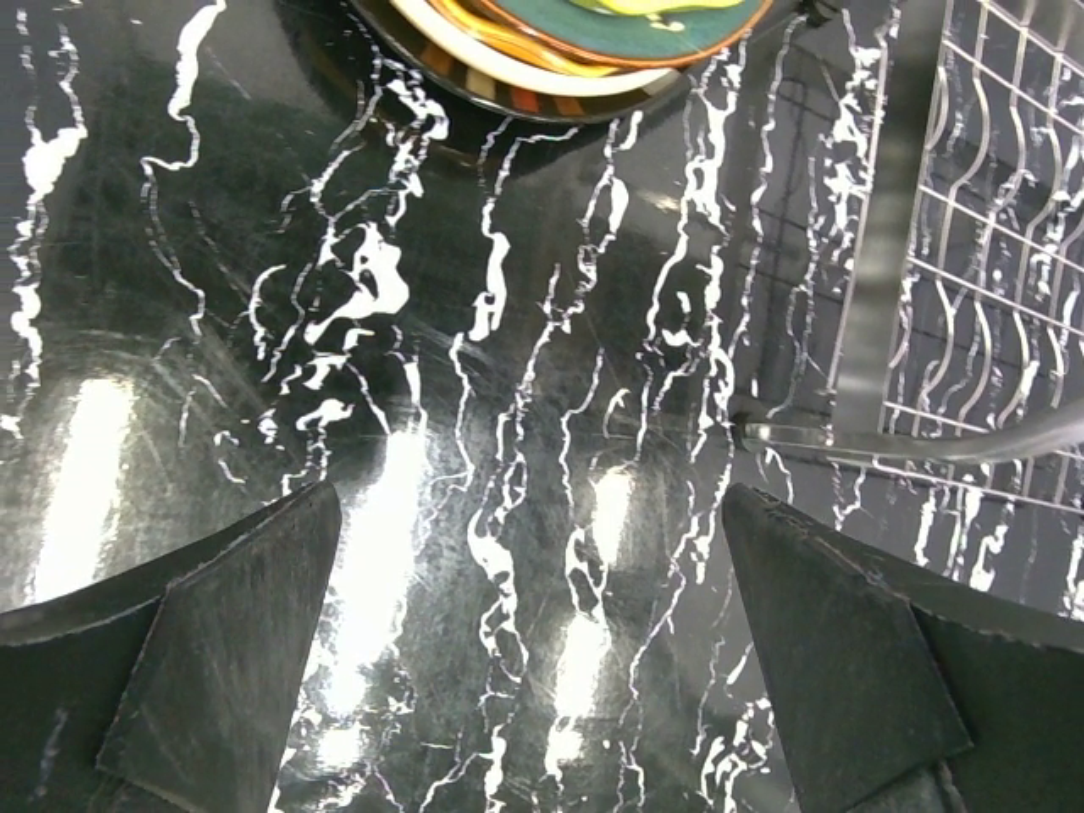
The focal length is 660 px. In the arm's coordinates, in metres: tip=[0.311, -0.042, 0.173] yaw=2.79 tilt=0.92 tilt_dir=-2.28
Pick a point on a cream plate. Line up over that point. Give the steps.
Cream plate: pixel (471, 51)
Where the gripper would land: (386, 444)
Gap right in the picture ≈ 0.020 m
Gap up in the picture ≈ 0.157 m
Picture right, in the arm's axes = (cos(yaw), sin(yaw)) = (cos(2.79), sin(2.79)) = (-0.939, 0.344)
Picture up, in the arm's axes = (-sin(yaw), cos(yaw)) = (-0.344, -0.939)
Move = gap right × picture right + gap up × picture up = 0.020 × (-0.939, 0.344) + 0.157 × (-0.344, -0.939) = (-0.073, -0.141) m
Target = tip + move = (0.311, -0.042) + (-0.073, -0.141) = (0.238, -0.183) m
Length of the move = √((-0.073)² + (-0.141)²) = 0.159 m
Lined up before moving (within 0.02 m)? 0.159 ≥ 0.02, so no
